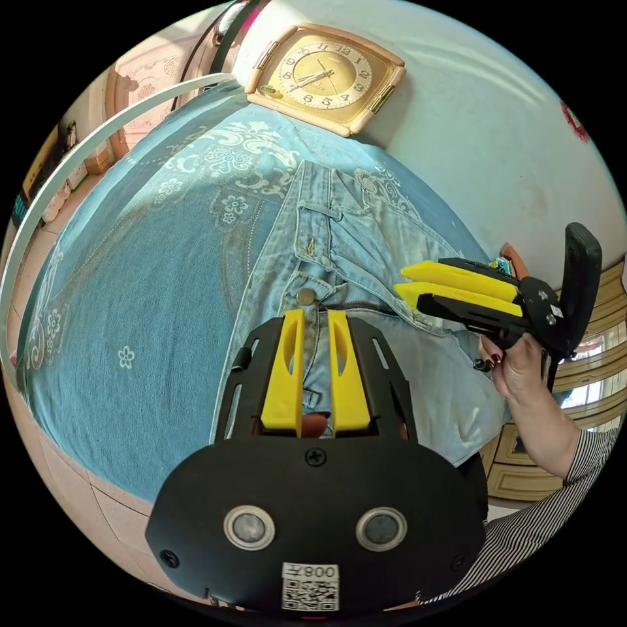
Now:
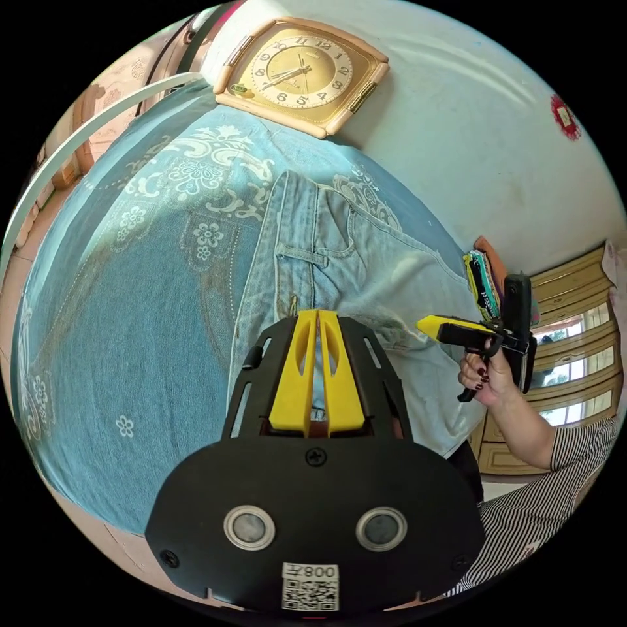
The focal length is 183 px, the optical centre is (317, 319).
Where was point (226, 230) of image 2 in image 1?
[251, 203]
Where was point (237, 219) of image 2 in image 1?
[262, 195]
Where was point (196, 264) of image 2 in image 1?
[222, 226]
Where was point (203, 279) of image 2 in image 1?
[226, 238]
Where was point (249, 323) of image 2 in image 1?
[262, 277]
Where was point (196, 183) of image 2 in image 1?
[228, 165]
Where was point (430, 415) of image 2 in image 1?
[442, 412]
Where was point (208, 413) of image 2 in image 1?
[208, 355]
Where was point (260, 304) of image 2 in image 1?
[275, 262]
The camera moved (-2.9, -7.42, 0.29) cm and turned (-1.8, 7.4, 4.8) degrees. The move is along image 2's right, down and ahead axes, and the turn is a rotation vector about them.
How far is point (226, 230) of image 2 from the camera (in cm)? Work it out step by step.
In image 1: (251, 203)
Lens distortion: too large to triangulate
Estimated depth ≈ 28.7 cm
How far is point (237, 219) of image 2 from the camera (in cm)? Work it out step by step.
In image 1: (262, 195)
Lens distortion: too large to triangulate
Estimated depth ≈ 30.2 cm
